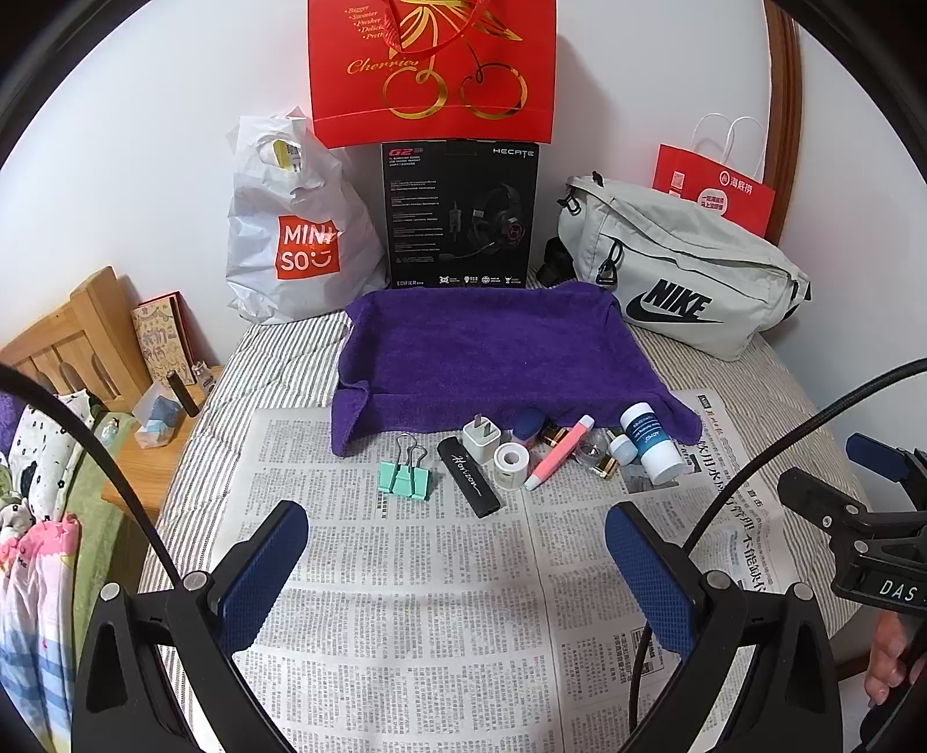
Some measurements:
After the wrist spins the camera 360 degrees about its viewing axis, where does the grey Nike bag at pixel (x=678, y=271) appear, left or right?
right

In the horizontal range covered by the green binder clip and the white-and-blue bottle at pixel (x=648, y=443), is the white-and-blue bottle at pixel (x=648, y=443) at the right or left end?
right

